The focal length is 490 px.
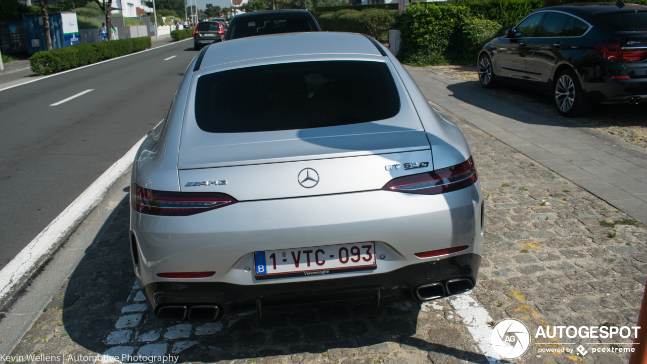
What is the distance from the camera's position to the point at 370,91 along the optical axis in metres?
2.94

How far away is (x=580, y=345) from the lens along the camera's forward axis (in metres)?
2.68

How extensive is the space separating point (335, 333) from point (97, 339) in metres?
1.41

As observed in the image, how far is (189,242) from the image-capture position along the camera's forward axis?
89.7 inches

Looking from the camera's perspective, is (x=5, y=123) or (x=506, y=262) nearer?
(x=506, y=262)

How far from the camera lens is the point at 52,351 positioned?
111 inches

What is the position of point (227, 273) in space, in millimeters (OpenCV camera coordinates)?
(-460, 438, 2328)

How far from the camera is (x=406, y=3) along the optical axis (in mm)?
19453

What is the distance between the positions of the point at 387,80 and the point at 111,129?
23.6 feet

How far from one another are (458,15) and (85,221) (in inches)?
568

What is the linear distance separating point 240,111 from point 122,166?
4284mm

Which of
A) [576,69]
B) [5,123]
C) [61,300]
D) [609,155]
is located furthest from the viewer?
[5,123]

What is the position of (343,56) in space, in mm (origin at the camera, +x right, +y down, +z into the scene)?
(130, -821, 3186)

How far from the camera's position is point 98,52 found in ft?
76.3

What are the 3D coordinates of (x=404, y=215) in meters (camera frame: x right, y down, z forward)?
(0.38, 0.16, 2.29)

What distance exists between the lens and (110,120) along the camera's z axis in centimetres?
959

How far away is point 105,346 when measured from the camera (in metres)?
2.82

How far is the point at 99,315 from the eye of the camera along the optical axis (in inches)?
124

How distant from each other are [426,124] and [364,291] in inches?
37.8

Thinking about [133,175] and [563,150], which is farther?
[563,150]

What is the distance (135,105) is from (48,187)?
5.68 metres

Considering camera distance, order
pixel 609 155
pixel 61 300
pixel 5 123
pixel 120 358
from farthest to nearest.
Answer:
pixel 5 123 > pixel 609 155 > pixel 61 300 > pixel 120 358

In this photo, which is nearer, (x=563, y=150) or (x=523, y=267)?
(x=523, y=267)
